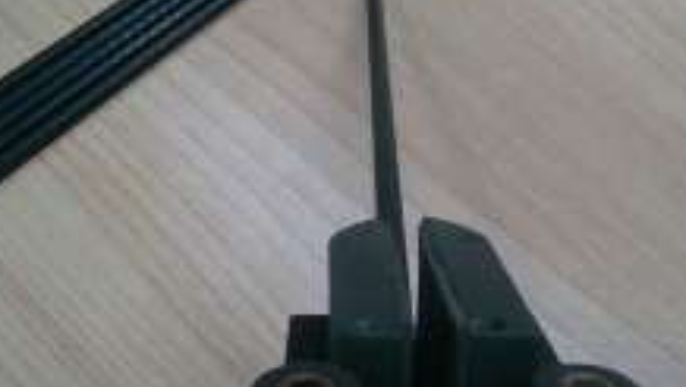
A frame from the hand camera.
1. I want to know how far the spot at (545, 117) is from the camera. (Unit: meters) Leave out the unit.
0.197
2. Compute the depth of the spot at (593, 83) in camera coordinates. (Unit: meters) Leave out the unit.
0.202
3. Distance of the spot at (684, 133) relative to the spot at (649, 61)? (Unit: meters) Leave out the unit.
0.026
